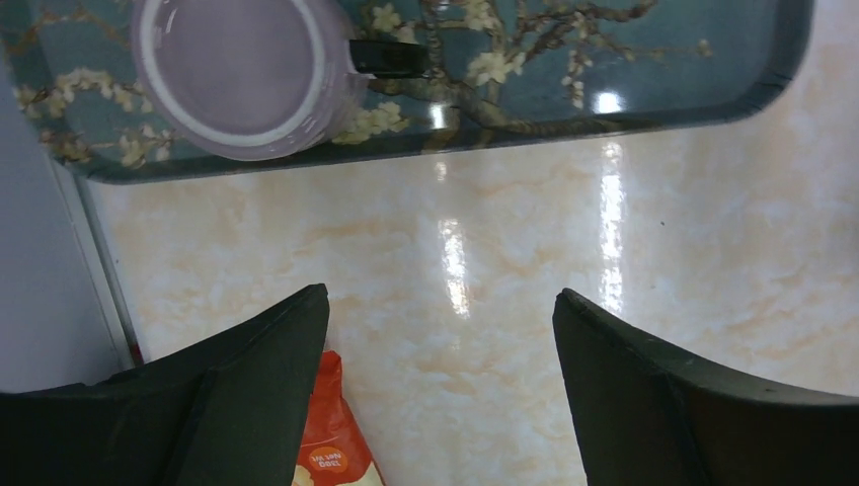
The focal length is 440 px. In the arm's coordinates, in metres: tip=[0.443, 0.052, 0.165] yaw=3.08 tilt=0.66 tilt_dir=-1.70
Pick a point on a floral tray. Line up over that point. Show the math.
Floral tray: pixel (628, 71)
Where the gripper would land: (425, 227)
Gap right in the picture: about 0.123 m
Gap up in the picture: about 0.097 m
Picture right, in the arm's axes = (cos(yaw), sin(yaw)) = (cos(3.08), sin(3.08)) = (-0.998, 0.062)
Picture up, in the arm's axes = (-sin(yaw), cos(yaw)) = (-0.062, -0.998)
Move = gap right * picture right + gap up * picture up = 0.123 * (-0.998, 0.062) + 0.097 * (-0.062, -0.998) = (-0.129, -0.089) m
Goal = tip + move = (0.443, 0.052) + (-0.129, -0.089) = (0.314, -0.037) m
Distance to move = sqrt((-0.129)^2 + (-0.089)^2) = 0.157 m
Lined up already (within 0.02 m)? 0.157 >= 0.02, so no
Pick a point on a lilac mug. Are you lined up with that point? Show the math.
Lilac mug: pixel (238, 71)
Where the gripper would land: (425, 227)
Gap right in the picture: about -0.076 m
Gap up in the picture: about 0.080 m
Picture right, in the arm's axes = (cos(yaw), sin(yaw)) = (cos(3.08), sin(3.08)) = (-0.998, 0.062)
Picture up, in the arm's axes = (-sin(yaw), cos(yaw)) = (-0.062, -0.998)
Move = gap right * picture right + gap up * picture up = -0.076 * (-0.998, 0.062) + 0.080 * (-0.062, -0.998) = (0.071, -0.085) m
Goal = tip + move = (0.443, 0.052) + (0.071, -0.085) = (0.514, -0.033) m
Distance to move = sqrt(0.071^2 + (-0.085)^2) = 0.111 m
Lined up (within 0.02 m)? 0.111 >= 0.02, so no
